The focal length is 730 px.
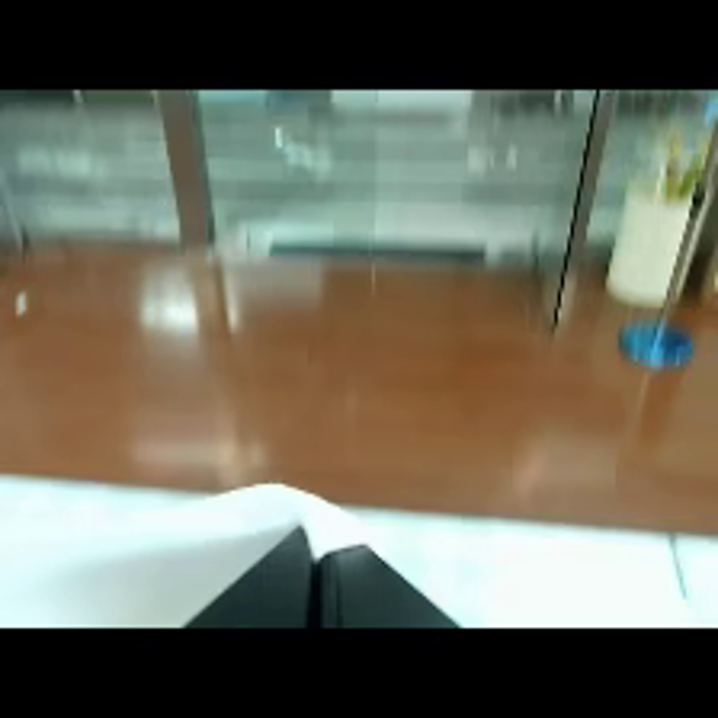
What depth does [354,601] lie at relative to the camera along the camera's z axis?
0.478 feet

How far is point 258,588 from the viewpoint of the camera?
0.485ft

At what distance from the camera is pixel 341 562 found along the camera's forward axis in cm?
16.5

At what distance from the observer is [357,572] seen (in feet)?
0.521
